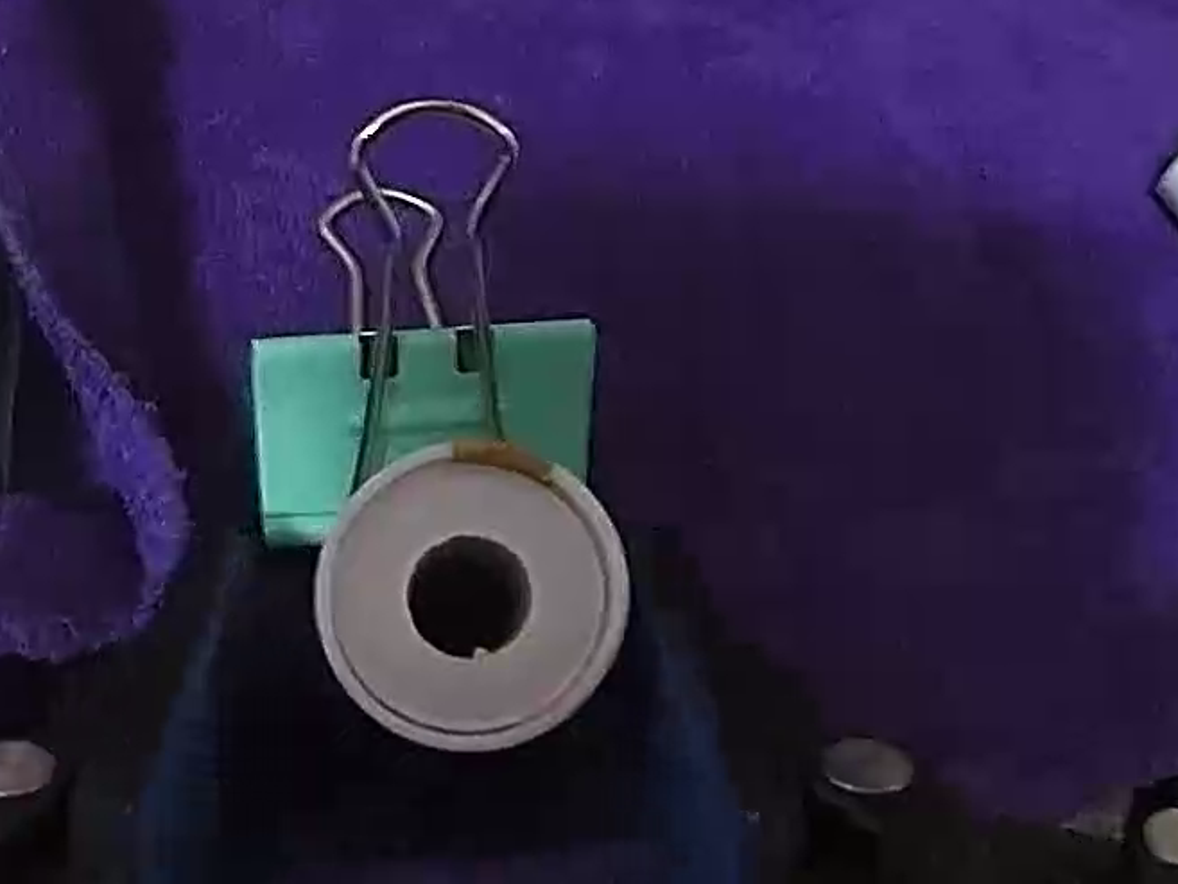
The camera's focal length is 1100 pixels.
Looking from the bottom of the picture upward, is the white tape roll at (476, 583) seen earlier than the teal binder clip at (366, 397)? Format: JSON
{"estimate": "yes"}

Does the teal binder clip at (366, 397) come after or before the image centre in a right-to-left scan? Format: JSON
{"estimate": "after"}

